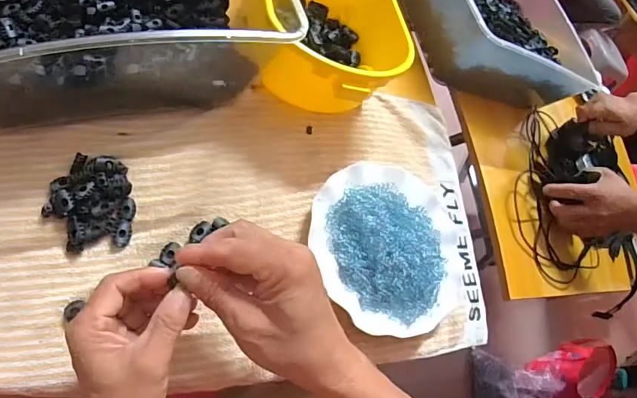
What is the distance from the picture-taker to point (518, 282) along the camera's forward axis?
0.587 meters

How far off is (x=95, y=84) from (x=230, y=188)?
164mm

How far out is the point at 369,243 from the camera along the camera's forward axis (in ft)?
1.485

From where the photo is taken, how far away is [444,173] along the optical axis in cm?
58.4

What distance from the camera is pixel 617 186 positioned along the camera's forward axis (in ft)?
1.918

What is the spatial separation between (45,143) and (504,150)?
0.685m

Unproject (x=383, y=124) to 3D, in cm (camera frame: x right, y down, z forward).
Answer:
(8.1, -9.4, 57.1)

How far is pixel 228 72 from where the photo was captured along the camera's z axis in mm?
447

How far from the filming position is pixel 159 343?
273 mm

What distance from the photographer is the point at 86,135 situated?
406mm

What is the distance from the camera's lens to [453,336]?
0.496m

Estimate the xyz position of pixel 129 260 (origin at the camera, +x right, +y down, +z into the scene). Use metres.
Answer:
(-0.164, 0.049, 0.375)

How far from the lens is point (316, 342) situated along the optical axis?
28.2cm

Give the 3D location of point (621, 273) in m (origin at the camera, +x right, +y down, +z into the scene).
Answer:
(0.595, 0.105, 0.755)
